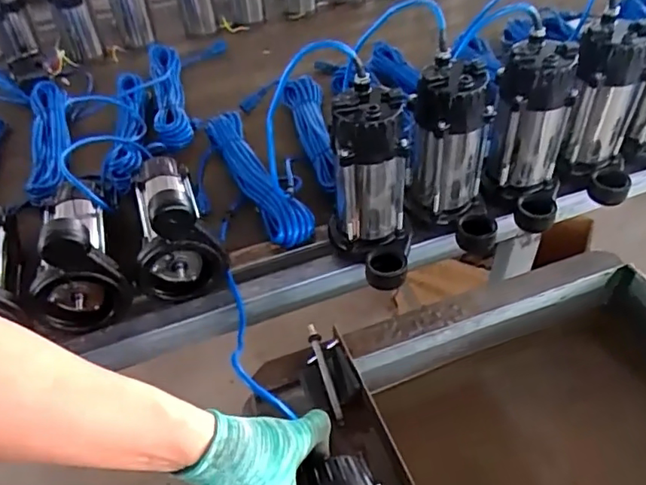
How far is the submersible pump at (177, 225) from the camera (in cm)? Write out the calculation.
Edges: (171, 158), (176, 303)
Real size ≈ 21.0 cm
Size in pixels = √((176 − 171)² + (303 − 158)²) = 145 px
Focal length ≈ 550 px
Distance from the camera = focal length × real size ÷ size in pixels = 550 × 21.0 ÷ 145 = 79.7 cm
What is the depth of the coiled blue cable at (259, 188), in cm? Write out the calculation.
Edges: (221, 113), (303, 244)
Real size ≈ 25.9 cm
Size in pixels = √((303 − 221)² + (244 − 113)²) = 155 px
Distance from the camera = focal length × real size ÷ size in pixels = 550 × 25.9 ÷ 155 = 91.9 cm
